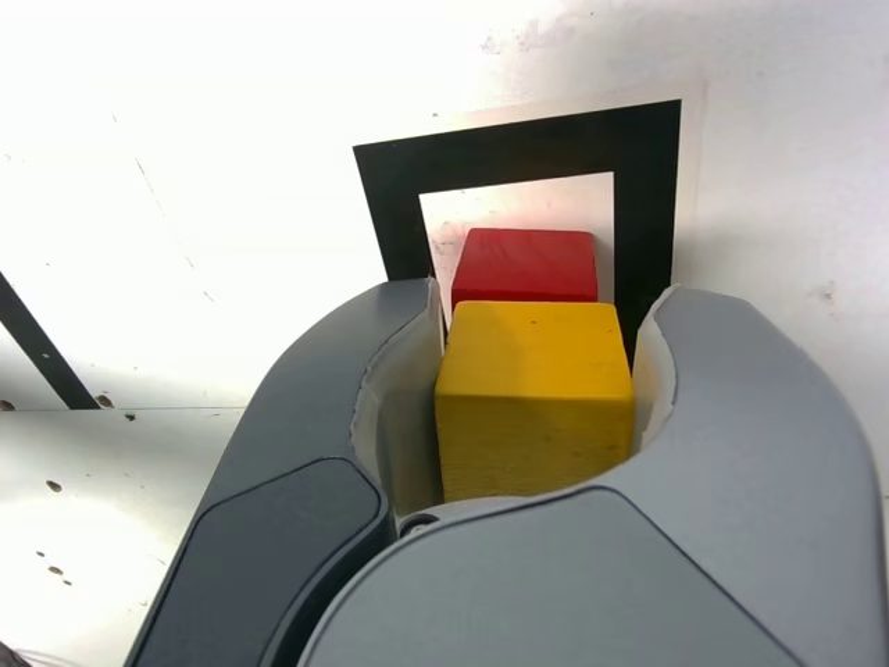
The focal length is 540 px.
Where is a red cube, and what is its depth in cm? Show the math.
Position in the image: (525, 264)
Opposite edges: (456, 269), (595, 261)
Size in pixels = sqrt((595 - 456)**2 + (269 - 261)**2) = 139 px
Physical size ~ 4.1 cm
Distance from the camera = focal length * physical size / size in pixels = 540 * 4.1 / 139 = 15.9 cm
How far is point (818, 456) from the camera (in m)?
0.064
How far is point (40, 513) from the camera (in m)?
0.347
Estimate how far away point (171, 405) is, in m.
0.261
